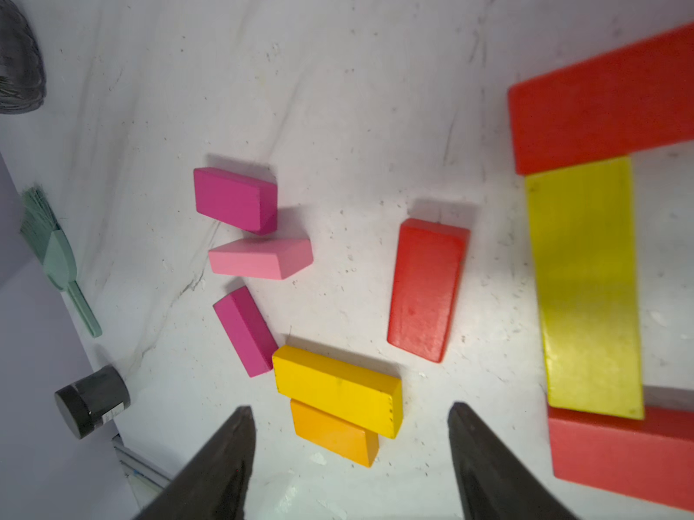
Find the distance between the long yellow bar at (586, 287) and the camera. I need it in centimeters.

10.4 centimeters.

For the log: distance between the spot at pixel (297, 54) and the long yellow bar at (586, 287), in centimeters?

16.1 centimeters.

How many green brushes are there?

Just one

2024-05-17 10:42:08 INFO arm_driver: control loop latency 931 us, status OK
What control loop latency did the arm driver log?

931 us

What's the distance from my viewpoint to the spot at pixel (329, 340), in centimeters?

19.5 centimeters.

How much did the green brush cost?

Can't tell from the photo

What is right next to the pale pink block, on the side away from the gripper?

A magenta block

